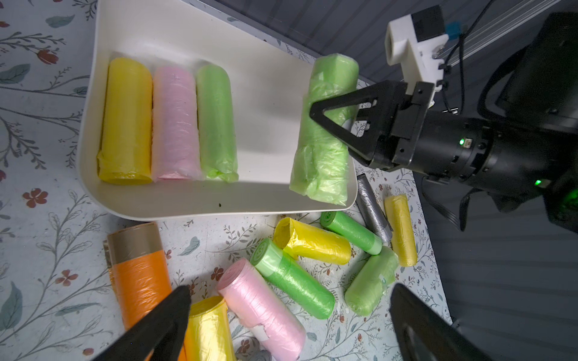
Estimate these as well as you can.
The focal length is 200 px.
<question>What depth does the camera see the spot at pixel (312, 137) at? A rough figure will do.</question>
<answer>About 21 centimeters.</answer>
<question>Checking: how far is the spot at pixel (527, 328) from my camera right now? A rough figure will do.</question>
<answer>About 49 centimeters.</answer>
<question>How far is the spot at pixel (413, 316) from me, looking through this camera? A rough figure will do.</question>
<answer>About 8 centimeters.</answer>
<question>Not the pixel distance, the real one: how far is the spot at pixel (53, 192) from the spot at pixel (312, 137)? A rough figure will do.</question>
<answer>About 27 centimeters.</answer>
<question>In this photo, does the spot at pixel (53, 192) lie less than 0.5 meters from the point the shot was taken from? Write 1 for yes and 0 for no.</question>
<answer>1</answer>
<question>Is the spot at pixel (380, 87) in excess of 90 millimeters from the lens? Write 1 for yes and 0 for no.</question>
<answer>1</answer>
